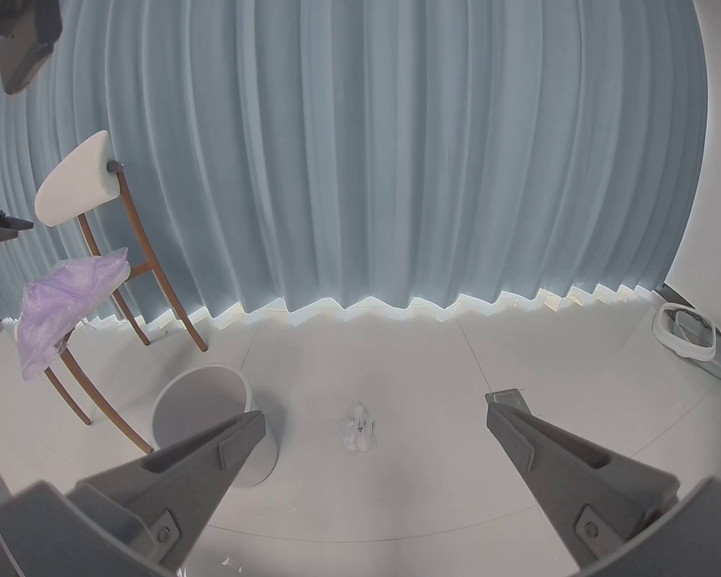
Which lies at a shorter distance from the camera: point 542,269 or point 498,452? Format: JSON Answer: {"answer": "point 498,452"}
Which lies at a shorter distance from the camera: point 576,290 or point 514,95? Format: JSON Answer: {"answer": "point 514,95"}
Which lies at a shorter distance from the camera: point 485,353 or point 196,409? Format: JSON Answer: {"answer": "point 196,409"}
